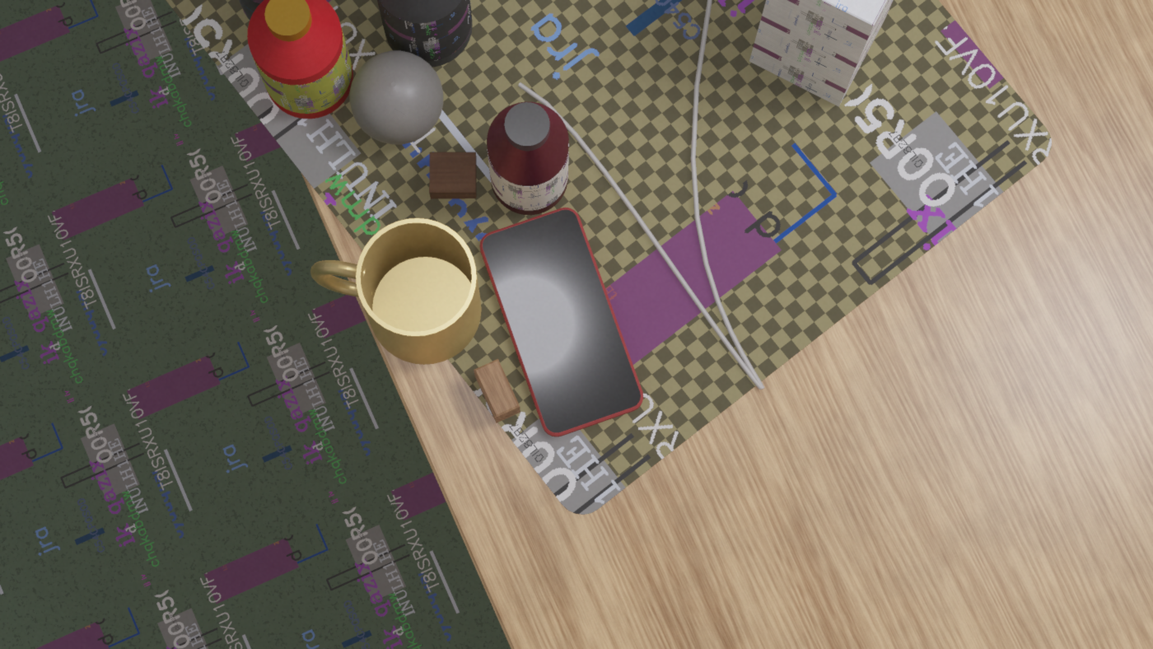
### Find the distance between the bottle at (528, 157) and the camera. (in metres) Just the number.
1.60

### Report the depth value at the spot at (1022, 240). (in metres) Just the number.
1.72

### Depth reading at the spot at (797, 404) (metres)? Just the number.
1.70

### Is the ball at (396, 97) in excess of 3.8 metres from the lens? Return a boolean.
false

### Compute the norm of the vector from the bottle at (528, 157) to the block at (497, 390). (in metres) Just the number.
0.17

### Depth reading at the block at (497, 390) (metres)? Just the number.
1.67

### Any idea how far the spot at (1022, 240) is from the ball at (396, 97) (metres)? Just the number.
0.46

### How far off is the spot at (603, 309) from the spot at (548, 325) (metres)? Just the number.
0.04

